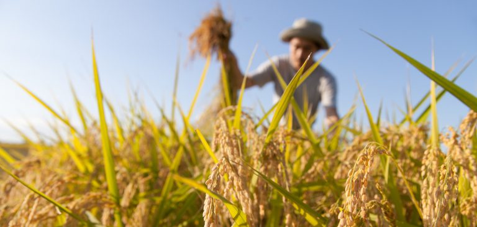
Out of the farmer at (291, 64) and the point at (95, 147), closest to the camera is the point at (95, 147).
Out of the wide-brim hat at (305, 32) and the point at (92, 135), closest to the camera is the point at (92, 135).
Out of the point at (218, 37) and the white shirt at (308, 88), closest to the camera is the point at (218, 37).
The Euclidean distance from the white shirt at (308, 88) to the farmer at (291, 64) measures 0.7 feet.
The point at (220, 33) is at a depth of 6.1 feet.
